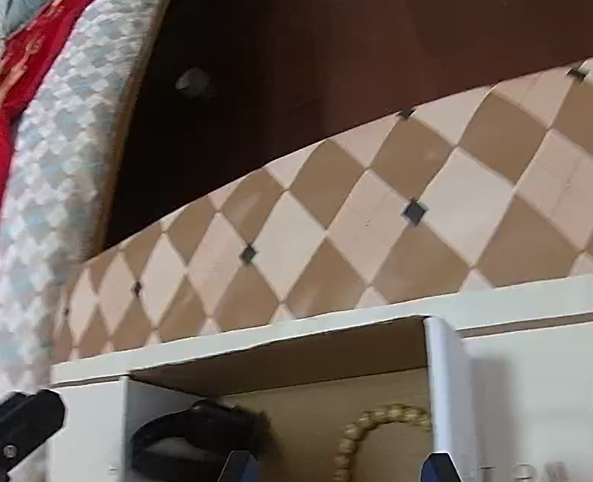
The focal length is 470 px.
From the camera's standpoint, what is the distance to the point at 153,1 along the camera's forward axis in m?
0.886

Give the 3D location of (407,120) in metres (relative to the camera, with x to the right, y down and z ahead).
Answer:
(0.072, -0.084, 0.304)

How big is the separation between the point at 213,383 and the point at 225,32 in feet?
4.707

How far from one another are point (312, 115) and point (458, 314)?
0.871 m

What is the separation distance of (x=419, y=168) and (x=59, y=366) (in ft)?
1.244

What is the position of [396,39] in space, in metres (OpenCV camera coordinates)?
(0.219, -0.487, 1.018)

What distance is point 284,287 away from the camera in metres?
0.299

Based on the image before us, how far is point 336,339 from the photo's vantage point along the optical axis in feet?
0.643

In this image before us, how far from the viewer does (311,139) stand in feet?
3.296

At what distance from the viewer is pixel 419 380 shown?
0.227 metres

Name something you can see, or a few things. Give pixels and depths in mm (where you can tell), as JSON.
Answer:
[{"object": "open cardboard box", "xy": [447, 436], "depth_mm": 144}, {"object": "brown-and-cream diamond cover", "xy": [417, 193], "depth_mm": 276}, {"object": "black band", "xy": [182, 441]}]

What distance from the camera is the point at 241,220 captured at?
0.345 m

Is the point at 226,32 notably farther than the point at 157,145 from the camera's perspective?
Yes

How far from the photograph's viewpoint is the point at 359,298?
267 mm

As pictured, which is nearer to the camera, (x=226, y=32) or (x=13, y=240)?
(x=13, y=240)

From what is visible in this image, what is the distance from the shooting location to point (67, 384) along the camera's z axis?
0.399m

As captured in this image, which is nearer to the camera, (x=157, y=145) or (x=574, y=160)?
(x=574, y=160)

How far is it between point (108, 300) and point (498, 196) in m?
0.334
